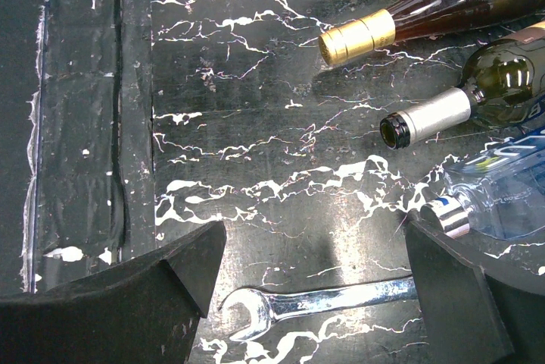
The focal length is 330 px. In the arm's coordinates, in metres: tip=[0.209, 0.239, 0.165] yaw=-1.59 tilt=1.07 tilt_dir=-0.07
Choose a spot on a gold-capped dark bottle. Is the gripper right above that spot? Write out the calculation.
Gold-capped dark bottle: at (413, 19)
Where the gripper would land: (301, 239)
Gap right in the picture ≈ 0.096 m
Gap up in the picture ≈ 0.187 m
Picture right, in the arm's axes = (cos(yaw), sin(yaw)) = (cos(-1.59), sin(-1.59)) = (-0.019, -1.000)
Picture up, in the arm's axes = (-sin(yaw), cos(yaw)) = (1.000, -0.019)
Move = gap right × picture right + gap up × picture up = 0.096 × (-0.019, -1.000) + 0.187 × (1.000, -0.019) = (0.185, -0.100) m
New position = tip + move = (0.209, 0.239) + (0.185, -0.100) = (0.394, 0.139) m
Distance to move = √(0.185² + (-0.100)²) = 0.210 m
Lined up (within 0.02 m)? 0.210 ≥ 0.02, so no
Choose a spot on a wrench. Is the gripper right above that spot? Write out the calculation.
Wrench: at (272, 307)
Where the gripper would land: (301, 239)
Gap right in the picture ≈ -0.025 m
Gap up in the picture ≈ -0.057 m
Picture right, in the arm's axes = (cos(yaw), sin(yaw)) = (cos(-1.59), sin(-1.59)) = (-0.019, -1.000)
Picture up, in the arm's axes = (-sin(yaw), cos(yaw)) = (1.000, -0.019)
Move = gap right × picture right + gap up × picture up = -0.025 × (-0.019, -1.000) + (-0.057) × (1.000, -0.019) = (-0.057, 0.026) m
New position = tip + move = (0.209, 0.239) + (-0.057, 0.026) = (0.152, 0.265) m
Distance to move = √((-0.057)² + 0.026²) = 0.063 m
Lined up (within 0.02 m)? 0.063 ≥ 0.02, so no
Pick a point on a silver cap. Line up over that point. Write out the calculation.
Silver cap: at (444, 212)
Where the gripper would land: (301, 239)
Gap right in the picture ≈ 0.103 m
Gap up in the picture ≈ 0.016 m
Picture right, in the arm's axes = (cos(yaw), sin(yaw)) = (cos(-1.59), sin(-1.59)) = (-0.019, -1.000)
Picture up, in the arm's axes = (-sin(yaw), cos(yaw)) = (1.000, -0.019)
Move = gap right × picture right + gap up × picture up = 0.103 × (-0.019, -1.000) + 0.016 × (1.000, -0.019) = (0.014, -0.103) m
New position = tip + move = (0.209, 0.239) + (0.014, -0.103) = (0.223, 0.136) m
Distance to move = √(0.014² + (-0.103)²) = 0.104 m
Lined up to begin with (within 0.02 m)? 0.104 ≥ 0.02, so no
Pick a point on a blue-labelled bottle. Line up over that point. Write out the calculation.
Blue-labelled bottle: at (536, 180)
Where the gripper would land: (301, 239)
Gap right in the picture ≈ 0.170 m
Gap up in the picture ≈ 0.038 m
Picture right, in the arm's axes = (cos(yaw), sin(yaw)) = (cos(-1.59), sin(-1.59)) = (-0.019, -1.000)
Picture up, in the arm's axes = (-sin(yaw), cos(yaw)) = (1.000, -0.019)
Move = gap right × picture right + gap up × picture up = 0.170 × (-0.019, -1.000) + 0.038 × (1.000, -0.019) = (0.035, -0.171) m
New position = tip + move = (0.209, 0.239) + (0.035, -0.171) = (0.244, 0.068) m
Distance to move = √(0.035² + (-0.171)²) = 0.175 m
Lined up to begin with (within 0.02 m)? 0.175 ≥ 0.02, so no
